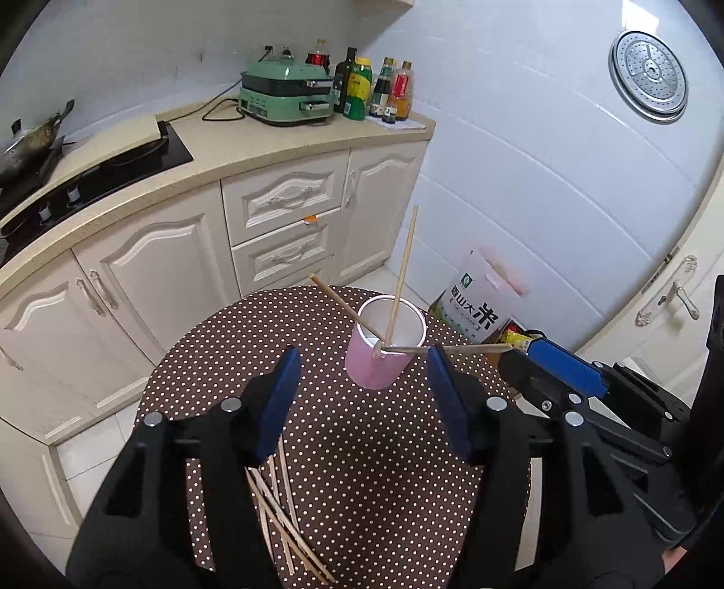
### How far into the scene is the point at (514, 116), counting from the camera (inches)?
28.1 inches

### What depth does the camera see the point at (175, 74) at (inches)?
24.2 inches

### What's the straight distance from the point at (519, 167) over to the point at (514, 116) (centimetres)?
18.2 centimetres

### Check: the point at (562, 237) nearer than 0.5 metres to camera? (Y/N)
N

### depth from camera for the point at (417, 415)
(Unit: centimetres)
33.8 centimetres

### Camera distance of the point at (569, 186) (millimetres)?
683 millimetres

